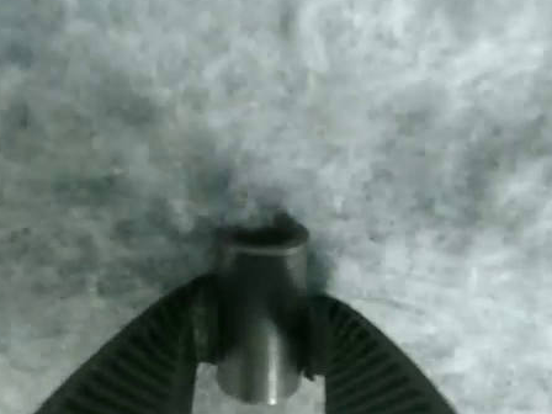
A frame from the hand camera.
(1) Which is nearer to the camera, would you say: the point at [465, 311] or the point at [3, 142]? Tell me briefly.
Solution: The point at [3, 142] is nearer.
(2) The point at [521, 341] closer than 0.31 meters to the lens? (yes/no)
Solution: Yes.
(3) How far is the point at [4, 102] from where the picture was taken, in meters? Tell me briefly.
Solution: Around 0.105 meters.
(4) Report the depth value at the point at [102, 259]. (in meters) Tell me briefly.
Solution: The camera is 0.123 meters from the point at [102, 259].
(5) Give the depth of the point at [425, 312] relative to the camera. (in meters) Tell me briefly.
Solution: About 0.131 meters from the camera.
